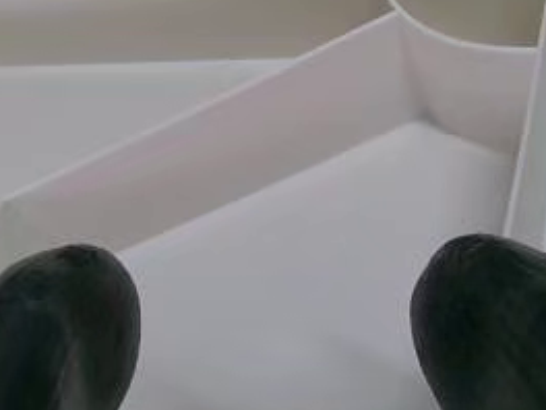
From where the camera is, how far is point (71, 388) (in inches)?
2.83

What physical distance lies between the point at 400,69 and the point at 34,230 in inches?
3.13

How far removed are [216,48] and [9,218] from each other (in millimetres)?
68

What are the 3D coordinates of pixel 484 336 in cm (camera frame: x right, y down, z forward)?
(2.0, 1.2, 8.0)

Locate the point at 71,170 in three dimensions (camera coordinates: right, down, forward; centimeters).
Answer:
(-4.0, -0.7, 16.3)

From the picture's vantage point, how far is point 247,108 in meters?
0.169

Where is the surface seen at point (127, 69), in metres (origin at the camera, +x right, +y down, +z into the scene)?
(-0.037, -0.034, 0.212)

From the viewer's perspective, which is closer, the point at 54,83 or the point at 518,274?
the point at 518,274

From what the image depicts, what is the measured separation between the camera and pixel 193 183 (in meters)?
0.177

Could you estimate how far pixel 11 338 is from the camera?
7.0cm

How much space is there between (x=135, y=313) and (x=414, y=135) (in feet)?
0.307

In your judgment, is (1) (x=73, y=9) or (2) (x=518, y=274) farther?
(1) (x=73, y=9)

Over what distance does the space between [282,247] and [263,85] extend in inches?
1.27

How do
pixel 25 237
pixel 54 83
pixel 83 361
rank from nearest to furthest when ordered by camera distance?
pixel 83 361
pixel 25 237
pixel 54 83

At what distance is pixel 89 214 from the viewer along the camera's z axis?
0.171 metres

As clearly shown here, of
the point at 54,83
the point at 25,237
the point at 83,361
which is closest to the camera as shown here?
the point at 83,361

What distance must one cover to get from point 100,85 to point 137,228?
0.165ft

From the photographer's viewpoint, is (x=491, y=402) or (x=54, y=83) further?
(x=54, y=83)

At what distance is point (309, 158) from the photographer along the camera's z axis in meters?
0.177

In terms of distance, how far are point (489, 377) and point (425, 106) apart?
0.099m

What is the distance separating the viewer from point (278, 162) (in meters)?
0.176

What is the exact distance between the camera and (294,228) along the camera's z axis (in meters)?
0.172

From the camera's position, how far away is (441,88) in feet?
0.554
